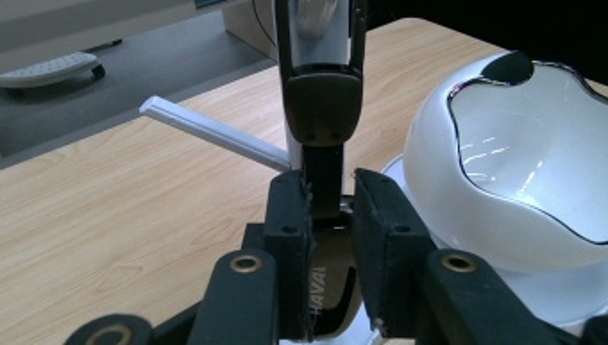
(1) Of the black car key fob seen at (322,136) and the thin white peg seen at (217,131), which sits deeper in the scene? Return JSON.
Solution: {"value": "thin white peg"}
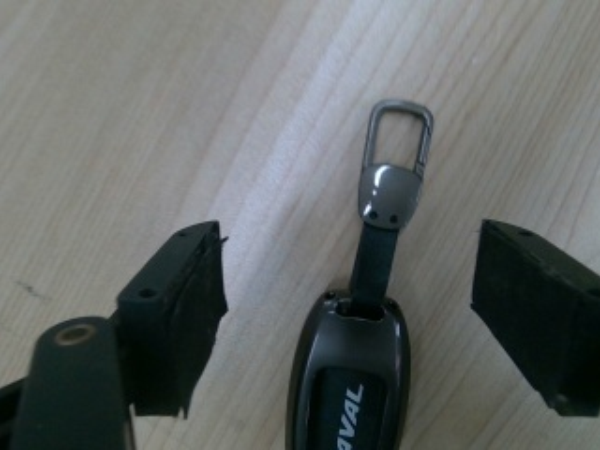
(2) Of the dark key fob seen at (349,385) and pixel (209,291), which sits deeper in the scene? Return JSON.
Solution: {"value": "dark key fob seen at (349,385)"}
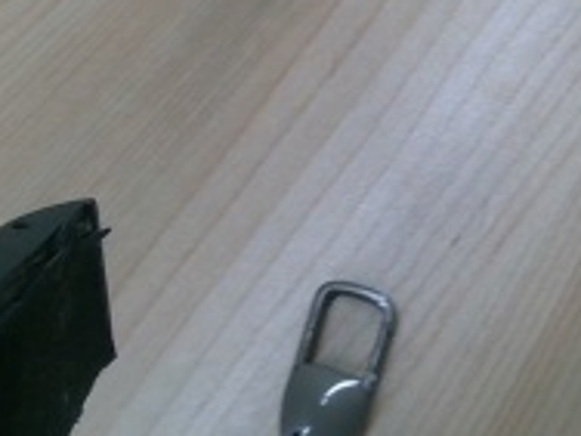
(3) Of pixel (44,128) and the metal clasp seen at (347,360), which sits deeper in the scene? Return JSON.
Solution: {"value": "pixel (44,128)"}
